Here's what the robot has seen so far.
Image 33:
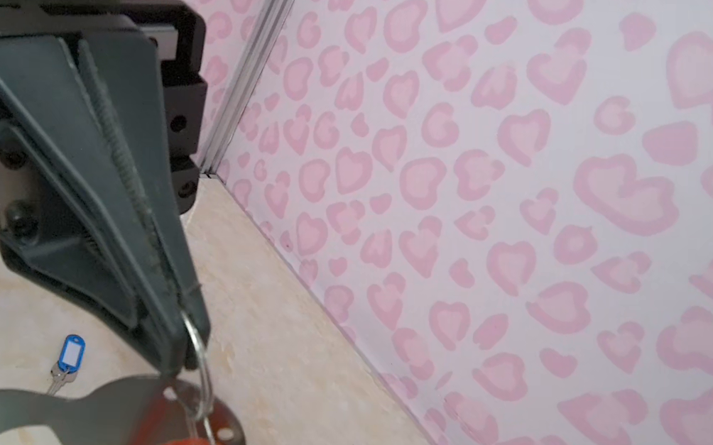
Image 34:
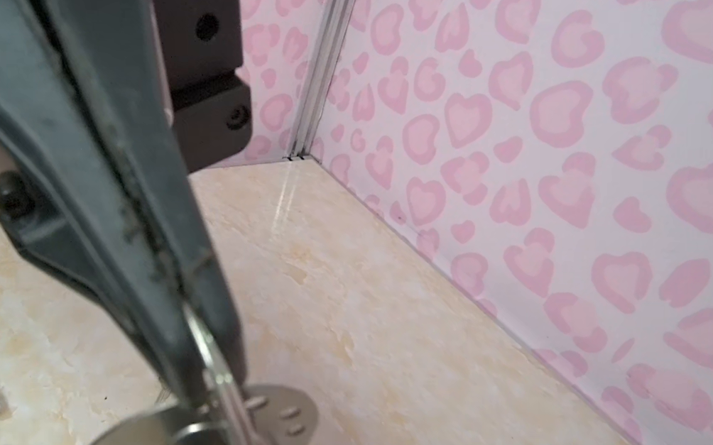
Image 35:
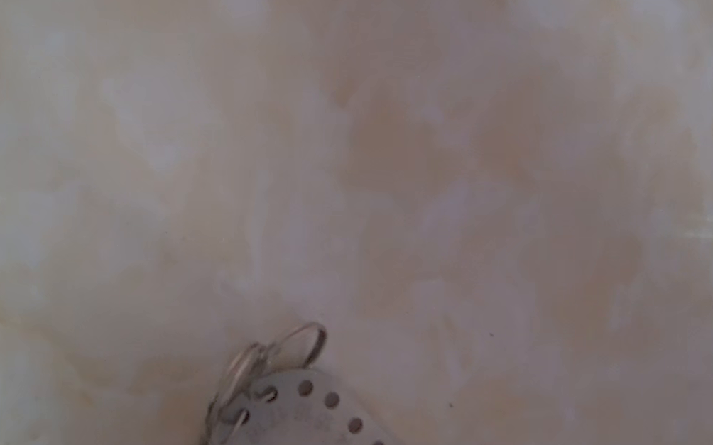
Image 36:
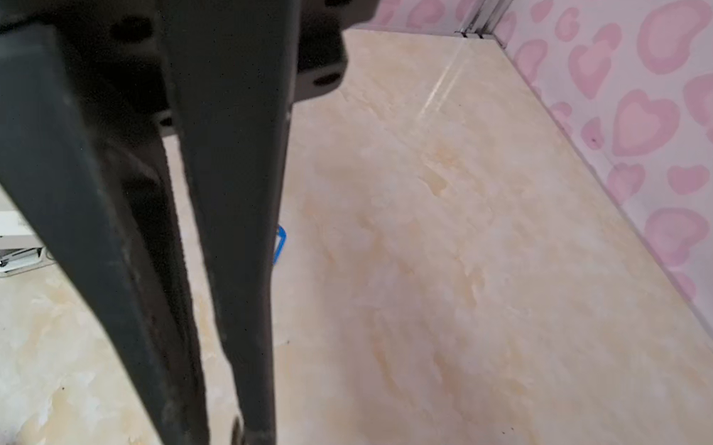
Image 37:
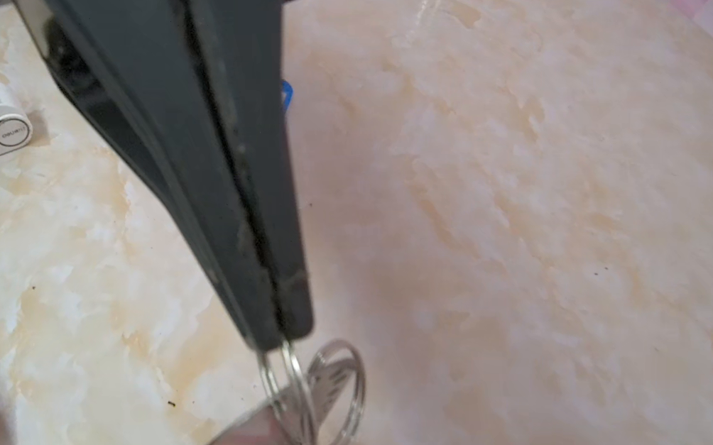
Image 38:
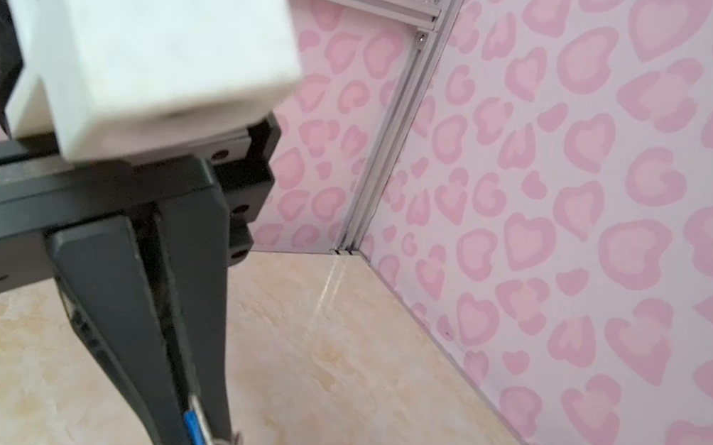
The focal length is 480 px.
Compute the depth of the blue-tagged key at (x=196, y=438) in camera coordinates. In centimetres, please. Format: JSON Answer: {"value_cm": 11.2}
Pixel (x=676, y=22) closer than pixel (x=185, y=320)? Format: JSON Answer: {"value": false}
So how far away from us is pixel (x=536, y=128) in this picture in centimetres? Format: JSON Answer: {"value_cm": 71.9}
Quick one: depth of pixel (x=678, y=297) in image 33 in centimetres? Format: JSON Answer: {"value_cm": 60.0}
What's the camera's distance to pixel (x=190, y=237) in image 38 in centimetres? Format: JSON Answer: {"value_cm": 12.1}
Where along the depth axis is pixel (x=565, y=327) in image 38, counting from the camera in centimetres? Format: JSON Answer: {"value_cm": 66.8}
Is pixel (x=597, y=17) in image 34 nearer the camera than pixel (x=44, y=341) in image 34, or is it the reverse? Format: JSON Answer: {"value": "pixel (x=44, y=341) in image 34"}
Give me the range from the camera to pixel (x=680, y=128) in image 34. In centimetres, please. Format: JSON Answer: {"value_cm": 58.7}
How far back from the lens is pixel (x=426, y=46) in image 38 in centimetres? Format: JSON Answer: {"value_cm": 84.1}
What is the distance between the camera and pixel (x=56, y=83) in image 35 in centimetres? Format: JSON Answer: {"value_cm": 8.4}
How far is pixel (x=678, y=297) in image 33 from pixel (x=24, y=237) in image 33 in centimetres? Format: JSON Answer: {"value_cm": 63.7}
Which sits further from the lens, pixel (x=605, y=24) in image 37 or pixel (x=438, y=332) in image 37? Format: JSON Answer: {"value": "pixel (x=605, y=24) in image 37"}
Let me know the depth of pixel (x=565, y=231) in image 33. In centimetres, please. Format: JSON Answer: {"value_cm": 65.5}
